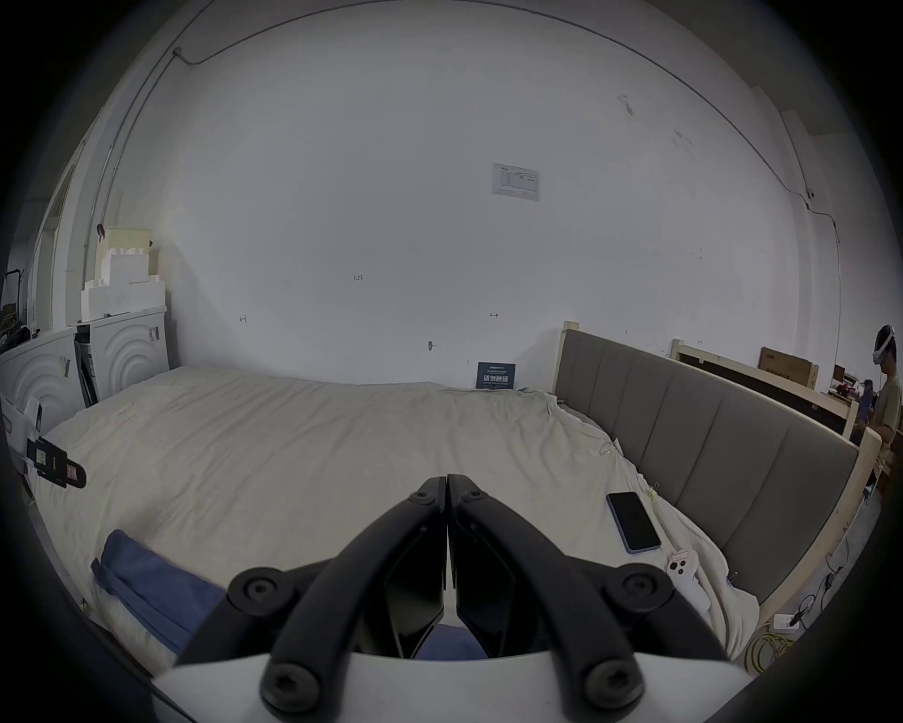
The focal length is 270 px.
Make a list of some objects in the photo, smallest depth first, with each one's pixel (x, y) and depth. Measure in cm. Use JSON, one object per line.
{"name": "black smartphone", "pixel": [638, 534], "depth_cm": 35.8}
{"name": "dark blue box", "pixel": [490, 375], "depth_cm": 122.7}

